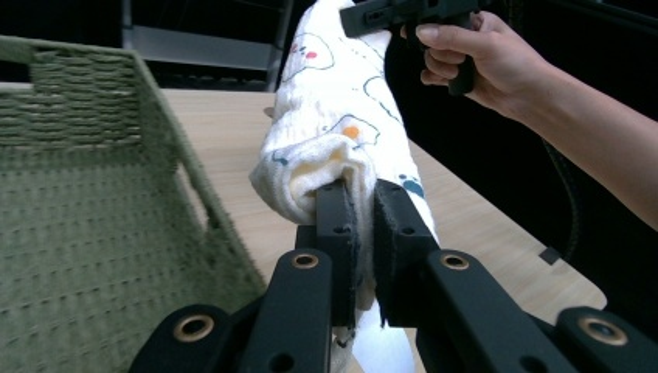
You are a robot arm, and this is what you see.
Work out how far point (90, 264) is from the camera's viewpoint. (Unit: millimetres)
About 269 mm
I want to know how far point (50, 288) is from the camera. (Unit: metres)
About 0.246 m
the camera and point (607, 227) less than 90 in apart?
Yep
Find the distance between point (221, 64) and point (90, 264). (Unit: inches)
About 72.8 in
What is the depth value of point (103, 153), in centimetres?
About 37.4 cm
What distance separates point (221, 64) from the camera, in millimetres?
About 1905 mm
